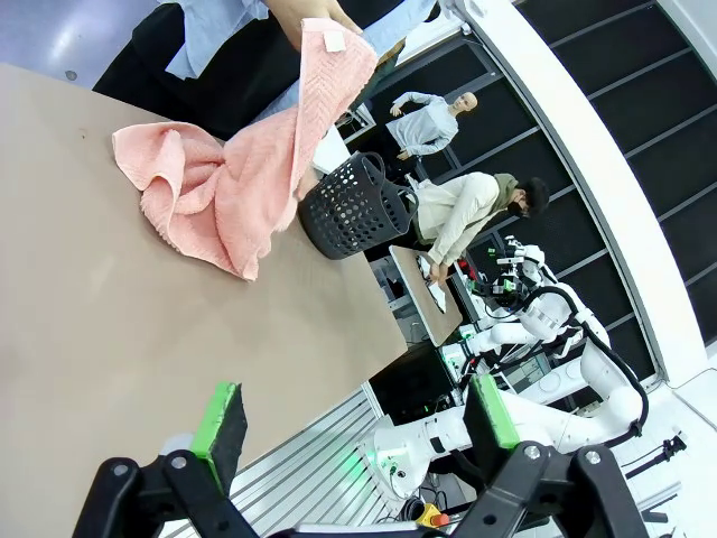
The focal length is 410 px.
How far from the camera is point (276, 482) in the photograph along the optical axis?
0.682 m

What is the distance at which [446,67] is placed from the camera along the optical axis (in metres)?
4.830

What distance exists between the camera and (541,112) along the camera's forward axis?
169.81 inches

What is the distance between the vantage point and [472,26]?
15.096ft

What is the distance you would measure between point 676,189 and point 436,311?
3738 millimetres

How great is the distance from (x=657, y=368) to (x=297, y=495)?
501.2 centimetres

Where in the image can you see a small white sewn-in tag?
[333, 42]

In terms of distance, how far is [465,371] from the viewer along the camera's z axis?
7.030 feet

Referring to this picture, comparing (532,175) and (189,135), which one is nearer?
(189,135)

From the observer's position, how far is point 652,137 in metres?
3.736

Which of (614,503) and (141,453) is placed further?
(141,453)

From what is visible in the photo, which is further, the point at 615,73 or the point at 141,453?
the point at 615,73

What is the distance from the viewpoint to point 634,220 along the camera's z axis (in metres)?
3.899

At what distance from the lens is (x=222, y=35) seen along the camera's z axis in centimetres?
59.2

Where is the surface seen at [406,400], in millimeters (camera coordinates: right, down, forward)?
(276, 700, 2173)

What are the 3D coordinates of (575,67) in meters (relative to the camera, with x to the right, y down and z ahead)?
(2.711, -2.561, 4.058)

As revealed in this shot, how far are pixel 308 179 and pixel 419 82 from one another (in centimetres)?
457.5

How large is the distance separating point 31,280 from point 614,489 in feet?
1.512
